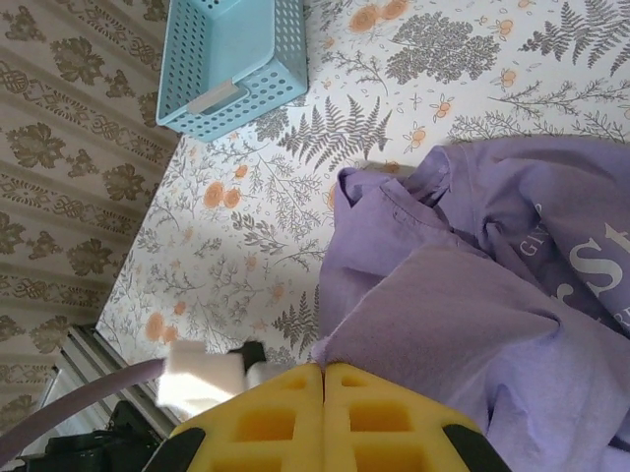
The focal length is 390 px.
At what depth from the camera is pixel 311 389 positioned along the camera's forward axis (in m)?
0.076

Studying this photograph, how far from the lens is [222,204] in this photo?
0.529 m

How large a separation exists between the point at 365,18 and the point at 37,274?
0.617m

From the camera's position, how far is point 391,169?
39.7 centimetres

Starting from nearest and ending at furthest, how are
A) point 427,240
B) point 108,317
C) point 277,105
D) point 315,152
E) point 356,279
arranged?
point 427,240
point 356,279
point 315,152
point 277,105
point 108,317

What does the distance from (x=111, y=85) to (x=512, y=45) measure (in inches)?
22.61

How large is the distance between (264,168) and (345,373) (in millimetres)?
442

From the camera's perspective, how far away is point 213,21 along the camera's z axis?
2.207 feet

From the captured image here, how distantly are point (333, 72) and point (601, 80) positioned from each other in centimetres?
28.5

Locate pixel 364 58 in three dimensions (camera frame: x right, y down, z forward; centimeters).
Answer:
(5.6, -21.4, 46.2)

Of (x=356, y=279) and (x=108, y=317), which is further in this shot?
(x=108, y=317)

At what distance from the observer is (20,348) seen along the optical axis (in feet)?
1.998

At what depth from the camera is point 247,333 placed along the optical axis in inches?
17.33

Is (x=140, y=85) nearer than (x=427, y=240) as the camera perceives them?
No

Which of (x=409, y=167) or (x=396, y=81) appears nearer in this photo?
(x=409, y=167)

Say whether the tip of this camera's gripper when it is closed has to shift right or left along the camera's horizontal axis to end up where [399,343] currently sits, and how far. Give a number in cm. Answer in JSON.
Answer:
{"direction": "right", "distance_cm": 2.3}

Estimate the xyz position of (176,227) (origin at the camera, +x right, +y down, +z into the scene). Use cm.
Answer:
(-21.1, -1.2, 57.3)

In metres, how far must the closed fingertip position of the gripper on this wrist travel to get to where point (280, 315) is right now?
0.335

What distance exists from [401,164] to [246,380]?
29.9cm

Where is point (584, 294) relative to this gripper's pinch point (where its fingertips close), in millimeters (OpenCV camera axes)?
(174, 3, 157)

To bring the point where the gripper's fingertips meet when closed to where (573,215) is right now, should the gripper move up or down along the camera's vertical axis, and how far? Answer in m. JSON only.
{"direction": "up", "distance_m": 0.049}

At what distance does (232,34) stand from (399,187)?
1.525 feet

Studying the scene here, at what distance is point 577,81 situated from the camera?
0.321m

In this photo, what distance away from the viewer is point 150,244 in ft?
1.963

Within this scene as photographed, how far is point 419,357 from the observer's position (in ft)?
0.383

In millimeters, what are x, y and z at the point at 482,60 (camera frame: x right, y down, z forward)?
(162, -172, 374)

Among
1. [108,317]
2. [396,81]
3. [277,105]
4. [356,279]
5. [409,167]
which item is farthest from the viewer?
[108,317]
